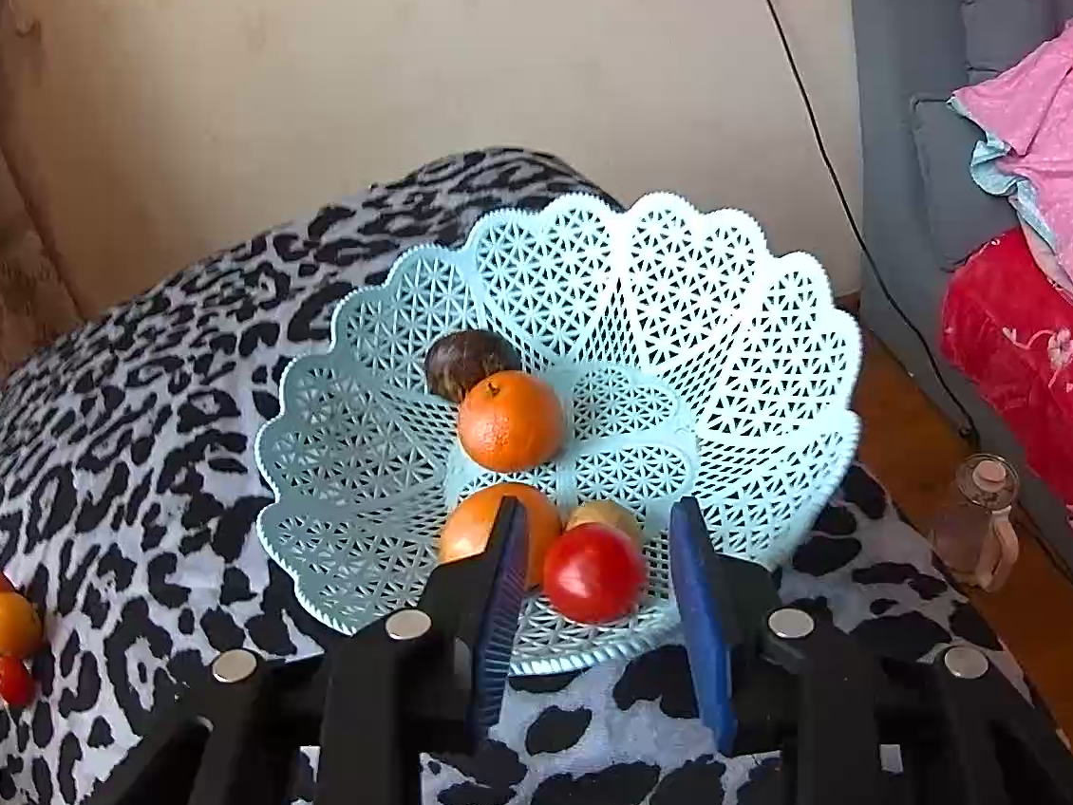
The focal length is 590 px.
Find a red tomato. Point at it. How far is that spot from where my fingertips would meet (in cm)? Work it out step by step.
Where the fingertips would meet: pixel (597, 530), depth ≈ 12.9 cm
Red tomato: pixel (593, 571), depth ≈ 15.8 cm
Forward = object depth − fingertip depth = 15.8 − 12.9 = 2.9 cm
Right of the fingertips ≈ -0.1 cm
Down from the fingertips ≈ 2.1 cm
Total distance = √(forward² + right² + down²) = √(2.9² + (-0.1)² + 2.1²) = 3.6 cm
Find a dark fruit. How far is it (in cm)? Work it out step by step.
Position in the image: (463, 356)
Edges: (427, 382), (506, 340)
Span in the image = √((506 − 427)² + (382 − 340)²) = 89 px
Real span ≈ 3.7 cm
Depth = focal length × real span / span in the image = 590 × 3.7 / 89 = 24.5 cm
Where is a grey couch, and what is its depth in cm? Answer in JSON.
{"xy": [914, 81], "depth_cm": 88.5}
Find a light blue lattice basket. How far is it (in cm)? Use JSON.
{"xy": [373, 413], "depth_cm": 24.3}
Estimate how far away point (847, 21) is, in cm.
93.4
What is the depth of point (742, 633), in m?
0.080
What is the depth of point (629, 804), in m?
0.128
